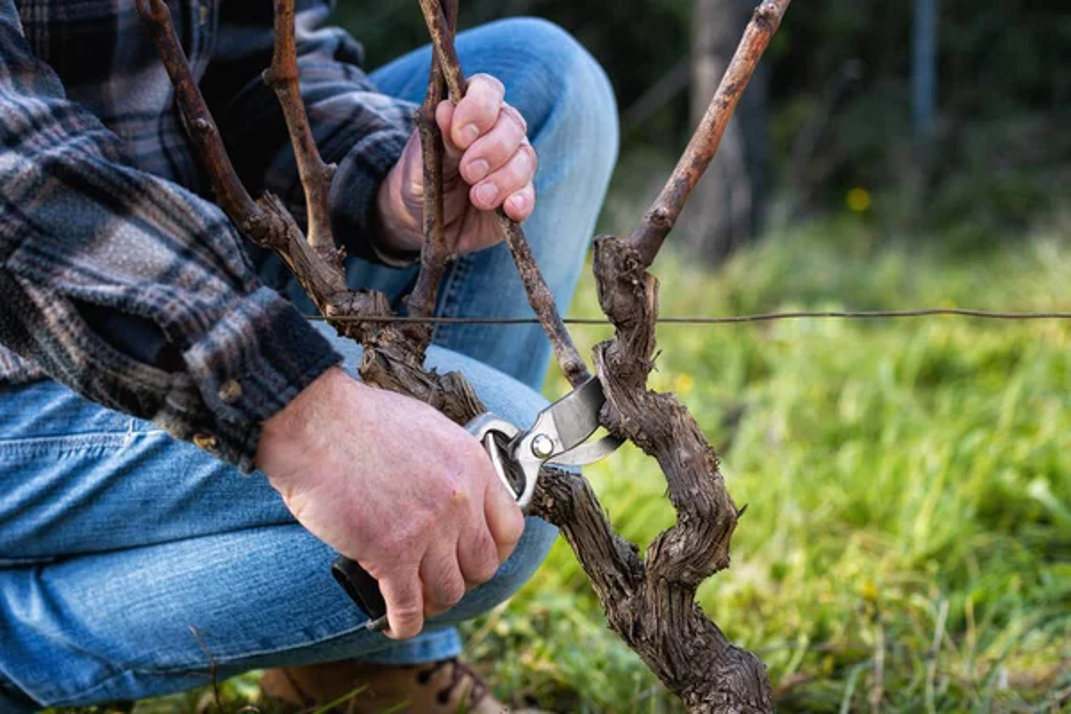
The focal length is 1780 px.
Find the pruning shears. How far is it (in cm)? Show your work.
Pixel: (511, 470)
Edge pixels: (350, 595), (604, 395)
Size in the image = √((604 - 350)² + (595 - 395)²) = 323 px
Actual size ≈ 19.2 cm
Distance = focal length · actual size / size in the image = 1780 · 19.2 / 323 = 105.8 cm
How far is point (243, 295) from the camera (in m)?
0.962
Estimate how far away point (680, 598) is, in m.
1.082
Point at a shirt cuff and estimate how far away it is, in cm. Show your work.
Pixel: (252, 372)
Edge pixels: (209, 452), (290, 304)
Size in the image = √((290 - 209)² + (452 - 304)²) = 169 px
Actual size ≈ 8.9 cm
Distance = focal length · actual size / size in the image = 1780 · 8.9 / 169 = 93.7 cm
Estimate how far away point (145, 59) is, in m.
1.181
